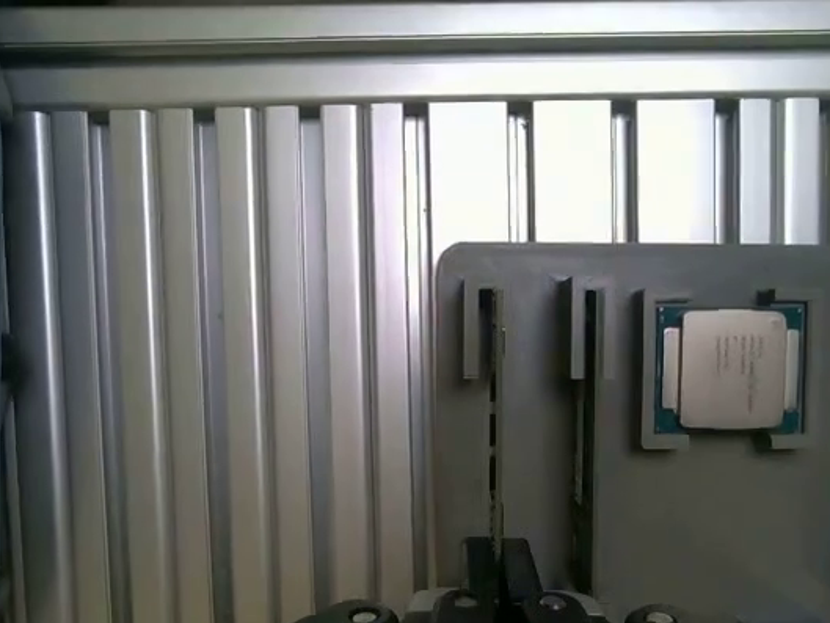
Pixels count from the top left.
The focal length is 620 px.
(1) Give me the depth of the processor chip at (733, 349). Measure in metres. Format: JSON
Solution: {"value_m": 0.217}
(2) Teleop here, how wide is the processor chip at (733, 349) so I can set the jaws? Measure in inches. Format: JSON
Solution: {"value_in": 1.5}
